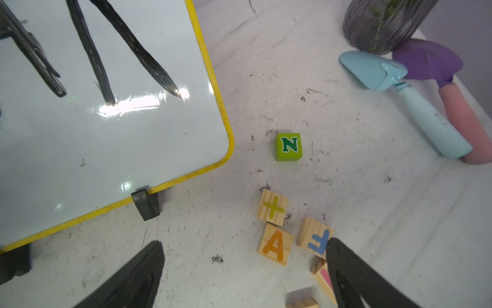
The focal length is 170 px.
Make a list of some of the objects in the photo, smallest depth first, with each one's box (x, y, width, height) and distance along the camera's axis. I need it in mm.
- whiteboard with yellow edge: [0, 0, 234, 253], 155 mm
- wooden letter block: [310, 259, 27, 47], 172 mm
- wooden letter block: [258, 223, 35, 43], 179 mm
- wooden letter block: [296, 217, 37, 43], 183 mm
- wooden letter block: [257, 189, 31, 37], 191 mm
- green letter block: [275, 133, 27, 28], 209 mm
- light blue trowel: [339, 51, 134, 108], 242 mm
- dark glass vase: [343, 0, 95, 54], 274 mm

